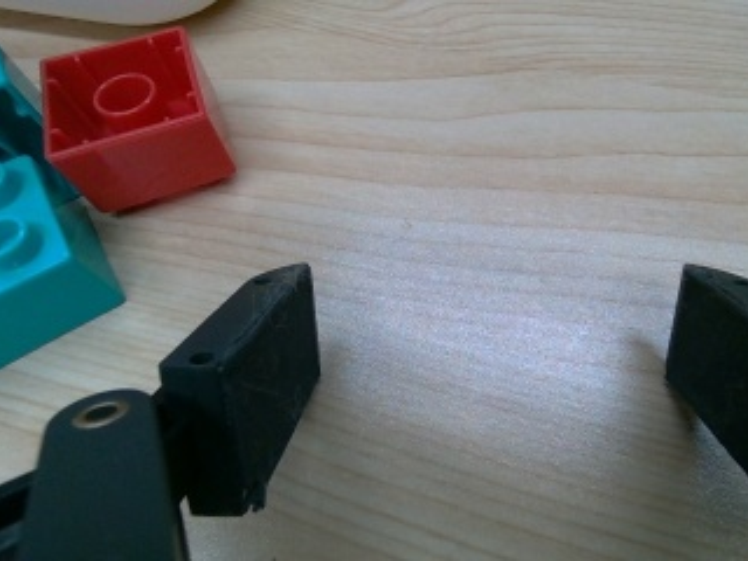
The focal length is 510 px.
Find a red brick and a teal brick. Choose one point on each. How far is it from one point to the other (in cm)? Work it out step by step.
Red brick: at (134, 115), depth ≈ 10.8 cm
Teal brick: at (17, 265), depth ≈ 9.1 cm
Offset across the image ≈ 3.4 cm
Depth offset = 10.8 - 9.1 = 1.7 cm
Distance = √(offset across the image² + depth offset²) = √(3.4² + 1.7²) = 3.8 cm
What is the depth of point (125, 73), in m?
0.119
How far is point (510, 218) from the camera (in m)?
0.121
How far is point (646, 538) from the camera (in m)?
0.089
